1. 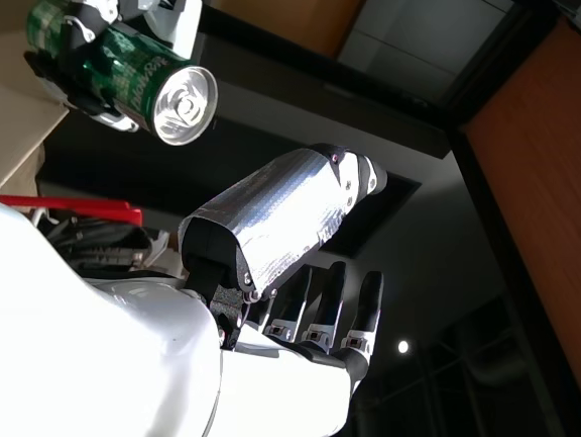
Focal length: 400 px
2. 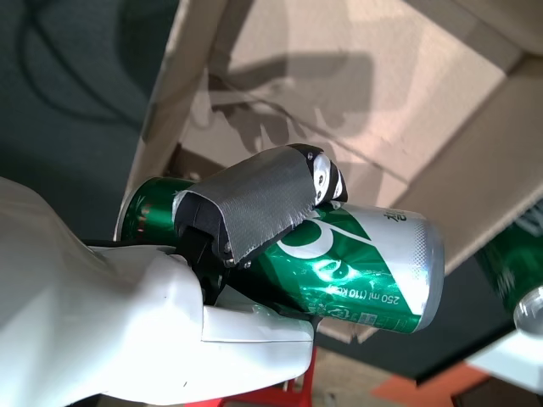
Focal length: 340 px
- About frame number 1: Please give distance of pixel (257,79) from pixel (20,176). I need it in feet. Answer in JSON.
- {"answer_ft": 5.3}
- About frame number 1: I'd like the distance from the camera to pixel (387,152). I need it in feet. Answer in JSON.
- {"answer_ft": 8.3}
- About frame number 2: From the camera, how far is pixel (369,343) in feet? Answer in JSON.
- {"answer_ft": 1.4}
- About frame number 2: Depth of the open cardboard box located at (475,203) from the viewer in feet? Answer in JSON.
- {"answer_ft": 0.7}
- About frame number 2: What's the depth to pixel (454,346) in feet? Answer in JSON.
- {"answer_ft": 1.4}
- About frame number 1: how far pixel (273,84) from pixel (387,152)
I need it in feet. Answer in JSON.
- {"answer_ft": 2.7}
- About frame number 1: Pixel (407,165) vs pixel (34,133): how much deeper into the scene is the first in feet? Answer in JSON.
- {"answer_ft": 7.5}
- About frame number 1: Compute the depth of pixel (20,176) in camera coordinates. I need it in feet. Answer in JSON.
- {"answer_ft": 8.3}
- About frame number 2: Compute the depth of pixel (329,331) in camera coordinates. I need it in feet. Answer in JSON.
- {"answer_ft": 0.8}
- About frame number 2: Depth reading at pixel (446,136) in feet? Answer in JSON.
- {"answer_ft": 0.8}
